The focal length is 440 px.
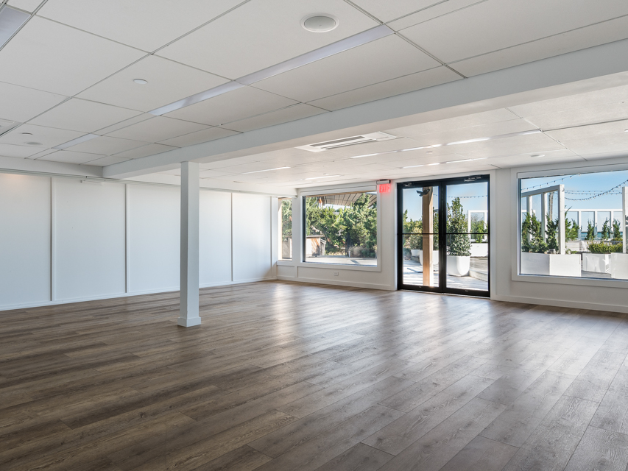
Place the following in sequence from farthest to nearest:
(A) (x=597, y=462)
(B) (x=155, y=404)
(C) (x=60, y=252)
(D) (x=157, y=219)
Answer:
1. (D) (x=157, y=219)
2. (C) (x=60, y=252)
3. (B) (x=155, y=404)
4. (A) (x=597, y=462)

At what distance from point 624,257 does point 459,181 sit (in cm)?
328

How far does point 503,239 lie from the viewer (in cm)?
900

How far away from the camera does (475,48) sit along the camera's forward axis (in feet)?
10.3

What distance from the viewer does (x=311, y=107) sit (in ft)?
14.9

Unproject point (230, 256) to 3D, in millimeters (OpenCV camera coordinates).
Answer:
(-2219, 555, 11650)

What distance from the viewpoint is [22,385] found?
12.6 feet

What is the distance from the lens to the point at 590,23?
277cm

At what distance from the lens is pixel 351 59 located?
3.30m

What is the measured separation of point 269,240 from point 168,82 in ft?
30.1

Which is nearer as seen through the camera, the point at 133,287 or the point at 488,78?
the point at 488,78

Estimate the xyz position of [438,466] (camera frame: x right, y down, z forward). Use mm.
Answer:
(706, 1317, 2551)

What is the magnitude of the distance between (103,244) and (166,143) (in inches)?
154

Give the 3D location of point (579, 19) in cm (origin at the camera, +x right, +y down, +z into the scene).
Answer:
(159, -130, 273)

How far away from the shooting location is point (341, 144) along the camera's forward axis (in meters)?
6.28

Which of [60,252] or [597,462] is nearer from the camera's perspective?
[597,462]

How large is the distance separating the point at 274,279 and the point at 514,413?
9861mm

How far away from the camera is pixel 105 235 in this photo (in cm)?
914

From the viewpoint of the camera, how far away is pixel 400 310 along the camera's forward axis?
25.5 ft

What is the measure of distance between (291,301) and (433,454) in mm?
6182

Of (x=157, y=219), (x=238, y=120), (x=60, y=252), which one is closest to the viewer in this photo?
(x=238, y=120)

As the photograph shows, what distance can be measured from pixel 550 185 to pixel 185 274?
6884 millimetres

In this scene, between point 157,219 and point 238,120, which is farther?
point 157,219
